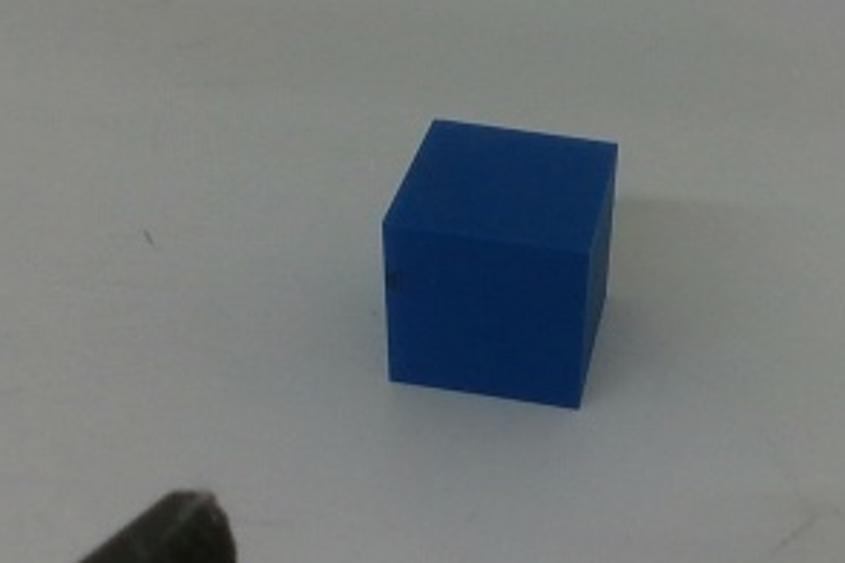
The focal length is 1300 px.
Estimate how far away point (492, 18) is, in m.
0.508
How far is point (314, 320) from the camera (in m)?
0.350
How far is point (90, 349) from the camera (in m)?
0.336
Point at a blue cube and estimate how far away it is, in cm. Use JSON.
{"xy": [498, 216], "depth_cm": 30.4}
